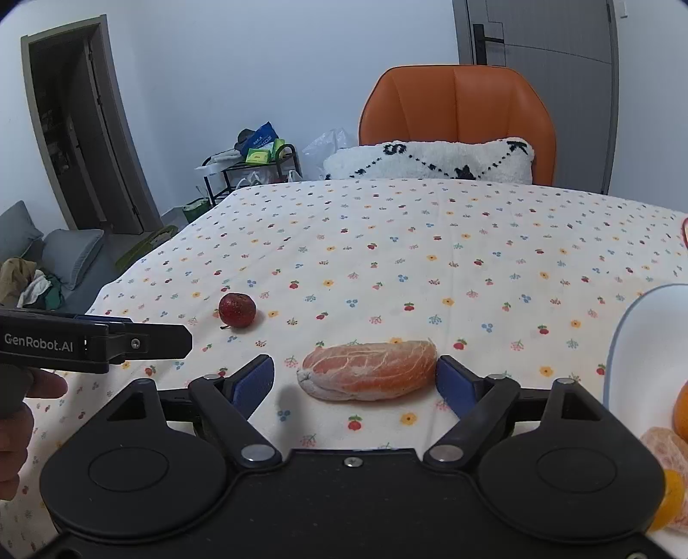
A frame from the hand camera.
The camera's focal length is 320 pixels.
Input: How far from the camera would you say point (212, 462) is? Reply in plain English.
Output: Point (212, 462) has a depth from the camera of 5.0 cm.
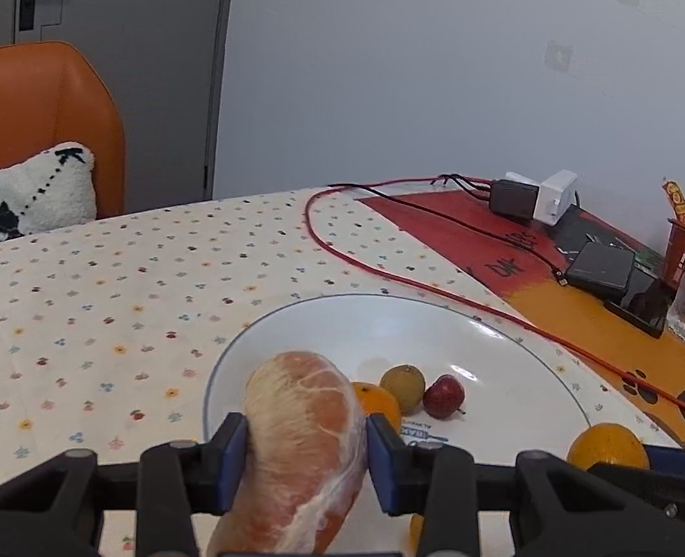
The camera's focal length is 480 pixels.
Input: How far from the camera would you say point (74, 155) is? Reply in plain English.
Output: Point (74, 155) has a depth from the camera of 68.2 cm.
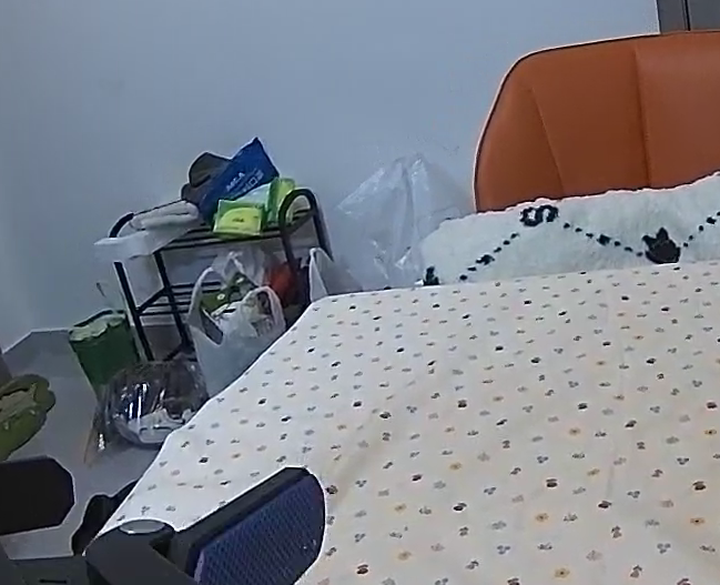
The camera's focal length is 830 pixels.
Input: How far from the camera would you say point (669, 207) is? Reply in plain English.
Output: Point (669, 207) has a depth from the camera of 104.2 cm.
